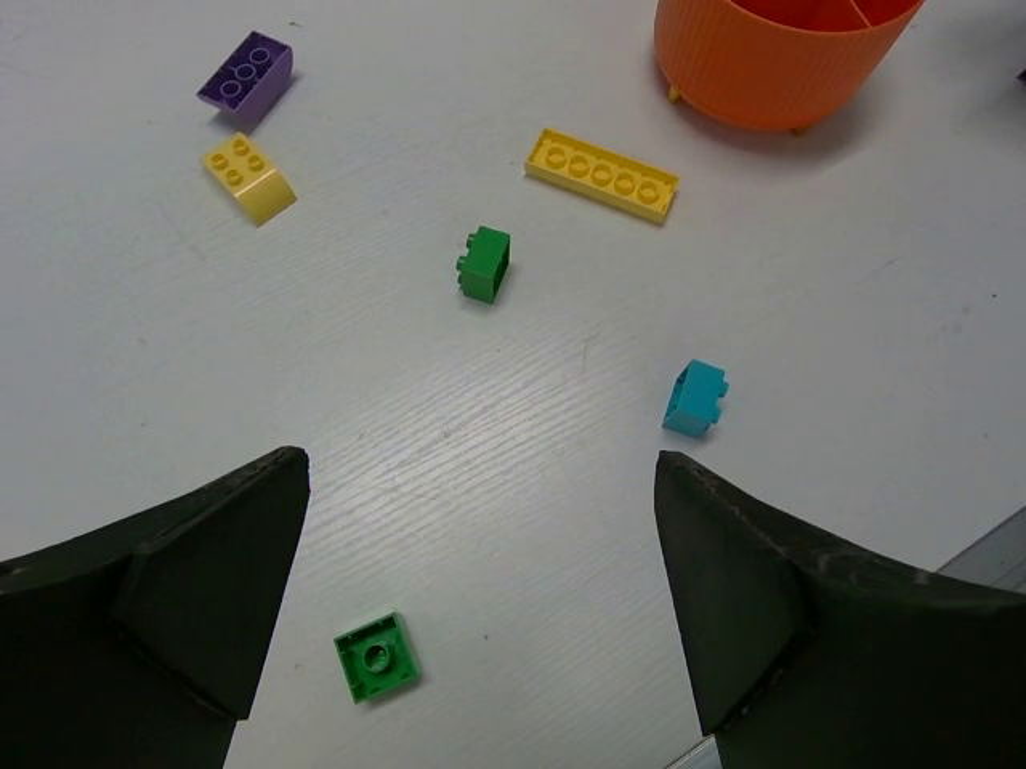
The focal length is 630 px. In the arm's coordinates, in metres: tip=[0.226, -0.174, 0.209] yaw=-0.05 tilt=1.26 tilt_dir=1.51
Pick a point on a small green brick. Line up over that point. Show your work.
Small green brick: pixel (379, 664)
Where the gripper would land: (477, 559)
Offset right in the image ≈ -0.046 m
Offset up in the image ≈ -0.051 m
Image right, in the arm's axes = (cos(yaw), sin(yaw)) = (cos(-0.05), sin(-0.05)) = (0.999, -0.050)
Image up, in the arm's axes = (-sin(yaw), cos(yaw)) = (0.050, 0.999)
Move = offset right · image right + offset up · image up = -0.046 · (0.999, -0.050) + (-0.051) · (0.050, 0.999) = (-0.049, -0.049) m
New position = tip + move = (0.226, -0.174) + (-0.049, -0.049) = (0.177, -0.223) m
Length of the move = √((-0.049)² + (-0.049)²) = 0.069 m
Lined up to begin with (within 0.02 m)? 0.069 ≥ 0.02, so no
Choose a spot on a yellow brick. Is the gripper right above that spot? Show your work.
Yellow brick: pixel (565, 161)
Where the gripper would land: (477, 559)
Offset right in the image ≈ 0.052 m
Offset up in the image ≈ 0.250 m
Image right, in the arm's axes = (cos(yaw), sin(yaw)) = (cos(-0.05), sin(-0.05)) = (0.999, -0.050)
Image up, in the arm's axes = (-sin(yaw), cos(yaw)) = (0.050, 0.999)
Move = offset right · image right + offset up · image up = 0.052 · (0.999, -0.050) + 0.250 · (0.050, 0.999) = (0.064, 0.247) m
New position = tip + move = (0.226, -0.174) + (0.064, 0.247) = (0.290, 0.073) m
Length of the move = √(0.064² + 0.247²) = 0.255 m
Lined up (within 0.02 m)? 0.255 ≥ 0.02, so no
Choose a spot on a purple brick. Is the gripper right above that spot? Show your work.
Purple brick: pixel (247, 84)
Where the gripper would land: (477, 559)
Offset right in the image ≈ -0.159 m
Offset up in the image ≈ 0.301 m
Image right, in the arm's axes = (cos(yaw), sin(yaw)) = (cos(-0.05), sin(-0.05)) = (0.999, -0.050)
Image up, in the arm's axes = (-sin(yaw), cos(yaw)) = (0.050, 0.999)
Move = offset right · image right + offset up · image up = -0.159 · (0.999, -0.050) + 0.301 · (0.050, 0.999) = (-0.144, 0.309) m
New position = tip + move = (0.226, -0.174) + (-0.144, 0.309) = (0.082, 0.135) m
Length of the move = √((-0.144)² + 0.309²) = 0.341 m
Lined up (within 0.02 m)? 0.341 ≥ 0.02, so no
